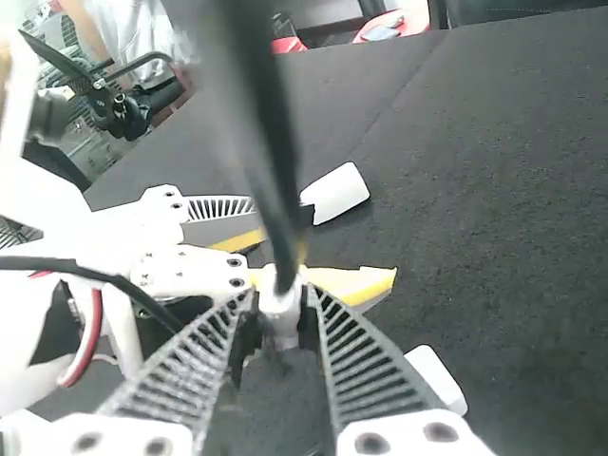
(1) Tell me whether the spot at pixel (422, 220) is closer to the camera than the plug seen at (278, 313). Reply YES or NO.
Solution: NO.
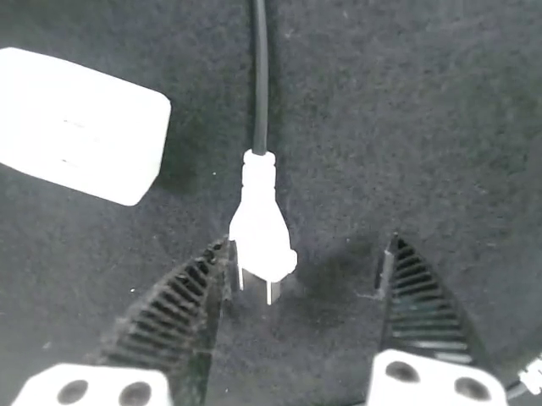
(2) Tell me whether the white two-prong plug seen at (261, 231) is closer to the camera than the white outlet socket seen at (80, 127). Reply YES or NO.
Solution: NO.
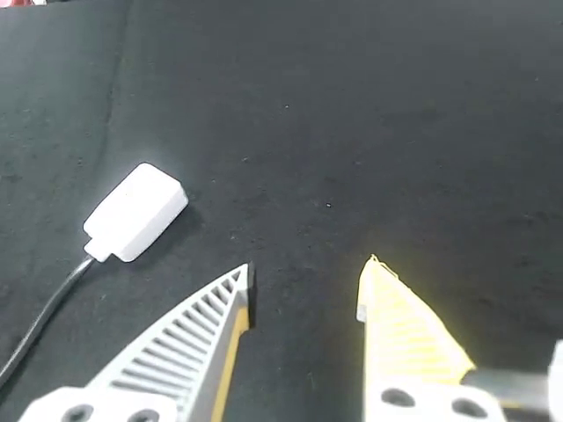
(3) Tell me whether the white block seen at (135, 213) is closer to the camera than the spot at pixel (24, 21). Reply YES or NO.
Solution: YES.
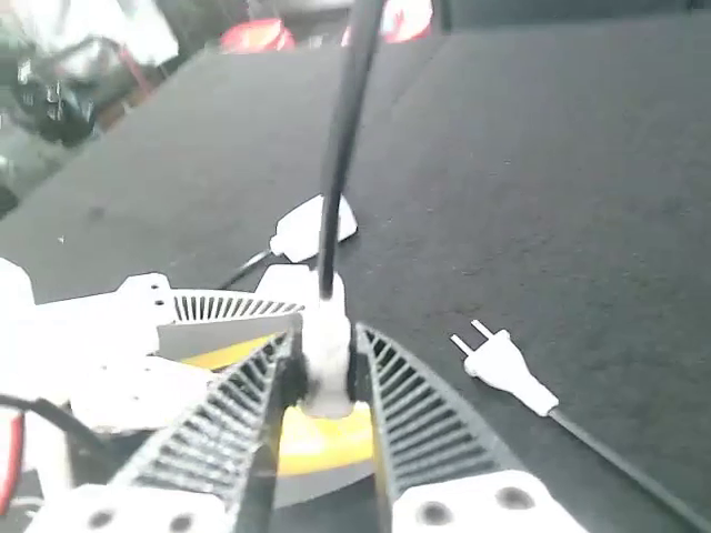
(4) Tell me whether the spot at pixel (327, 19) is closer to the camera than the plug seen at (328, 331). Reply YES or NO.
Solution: NO.
